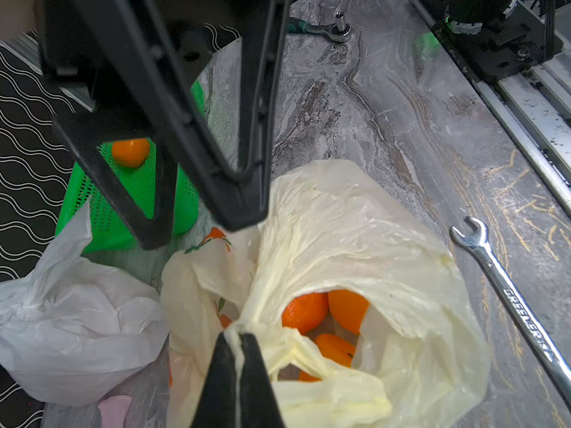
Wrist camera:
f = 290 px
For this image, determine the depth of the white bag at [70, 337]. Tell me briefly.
Somewhere near 28.1 centimeters.
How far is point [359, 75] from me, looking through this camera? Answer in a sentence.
It's roughly 43.8 centimeters from the lens.
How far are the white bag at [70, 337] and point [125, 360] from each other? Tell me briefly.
6.5 centimeters
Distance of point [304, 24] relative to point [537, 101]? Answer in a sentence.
That's roughly 36.1 centimeters.
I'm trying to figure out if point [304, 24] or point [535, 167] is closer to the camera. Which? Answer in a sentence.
Pretty sure it's point [535, 167].
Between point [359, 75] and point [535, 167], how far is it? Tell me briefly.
Straight line: 23.5 centimeters.
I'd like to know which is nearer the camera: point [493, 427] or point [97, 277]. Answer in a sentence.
Point [493, 427] is nearer.
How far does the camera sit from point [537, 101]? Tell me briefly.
Estimated at 33.6 centimeters.
